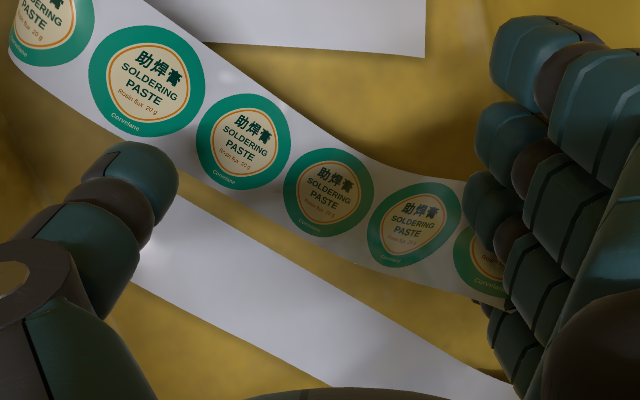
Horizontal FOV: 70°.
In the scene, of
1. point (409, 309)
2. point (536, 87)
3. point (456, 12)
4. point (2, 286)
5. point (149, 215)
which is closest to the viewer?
point (2, 286)

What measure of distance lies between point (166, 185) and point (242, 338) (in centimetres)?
14.5

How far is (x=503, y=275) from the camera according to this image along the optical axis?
0.155 metres

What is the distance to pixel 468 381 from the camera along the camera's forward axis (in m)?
0.320

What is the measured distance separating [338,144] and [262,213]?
0.054 m

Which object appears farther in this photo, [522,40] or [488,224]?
[488,224]

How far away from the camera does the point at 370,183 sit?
0.787 ft

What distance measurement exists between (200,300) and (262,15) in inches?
6.38

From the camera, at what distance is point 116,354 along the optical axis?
9.7 centimetres

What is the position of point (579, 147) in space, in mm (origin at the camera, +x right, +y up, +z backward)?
(62, 13, -110)

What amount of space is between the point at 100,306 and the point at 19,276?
0.074 feet

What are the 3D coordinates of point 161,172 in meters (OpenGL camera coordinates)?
(-0.056, 0.010, -0.161)

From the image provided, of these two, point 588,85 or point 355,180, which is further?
point 355,180

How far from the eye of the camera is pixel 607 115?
100 millimetres

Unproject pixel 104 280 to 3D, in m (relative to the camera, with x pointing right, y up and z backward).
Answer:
(-0.058, -0.022, -0.124)

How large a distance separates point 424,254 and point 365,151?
3.81 inches

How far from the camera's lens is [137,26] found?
18.9 cm

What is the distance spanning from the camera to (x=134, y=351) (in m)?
0.279

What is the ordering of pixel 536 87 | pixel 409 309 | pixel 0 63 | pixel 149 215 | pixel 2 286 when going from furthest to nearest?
pixel 409 309 → pixel 0 63 → pixel 149 215 → pixel 536 87 → pixel 2 286

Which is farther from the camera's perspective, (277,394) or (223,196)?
(223,196)

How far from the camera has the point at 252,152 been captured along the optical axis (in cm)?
23.1

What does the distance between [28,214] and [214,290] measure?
10.4 centimetres

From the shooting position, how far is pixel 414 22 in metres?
0.253
